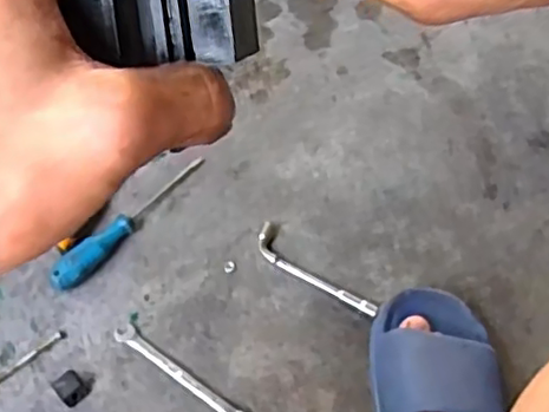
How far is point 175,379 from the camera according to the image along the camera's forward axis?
0.672 m

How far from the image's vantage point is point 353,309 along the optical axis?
0.705 m

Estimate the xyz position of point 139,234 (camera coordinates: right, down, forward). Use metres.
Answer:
(-0.136, 0.029, 0.734)

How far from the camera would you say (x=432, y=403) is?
1.933 ft

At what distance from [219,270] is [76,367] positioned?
163 millimetres

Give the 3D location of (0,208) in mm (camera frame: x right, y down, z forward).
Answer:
(-68, 1, 180)

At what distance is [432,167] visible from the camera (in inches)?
30.68

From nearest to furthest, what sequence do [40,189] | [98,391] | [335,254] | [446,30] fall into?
[40,189] → [98,391] → [335,254] → [446,30]

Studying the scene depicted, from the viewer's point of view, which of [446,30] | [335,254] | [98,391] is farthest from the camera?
[446,30]

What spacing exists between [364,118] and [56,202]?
63.8 centimetres

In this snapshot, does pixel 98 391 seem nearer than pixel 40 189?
No

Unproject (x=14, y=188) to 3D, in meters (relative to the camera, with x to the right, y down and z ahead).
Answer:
(-0.064, -0.004, 0.181)

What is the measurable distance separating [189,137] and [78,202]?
3.7 centimetres

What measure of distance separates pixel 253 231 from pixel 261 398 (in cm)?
16.9

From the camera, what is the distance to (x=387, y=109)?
0.803 metres

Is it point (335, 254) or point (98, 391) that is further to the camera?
point (335, 254)

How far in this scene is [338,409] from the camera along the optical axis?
0.667 metres

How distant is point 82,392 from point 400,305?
12.12 inches

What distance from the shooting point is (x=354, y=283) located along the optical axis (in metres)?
0.721

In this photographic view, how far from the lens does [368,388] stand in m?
0.673

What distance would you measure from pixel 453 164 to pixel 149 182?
327mm

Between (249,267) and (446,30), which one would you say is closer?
(249,267)

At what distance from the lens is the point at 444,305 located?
27.01 inches
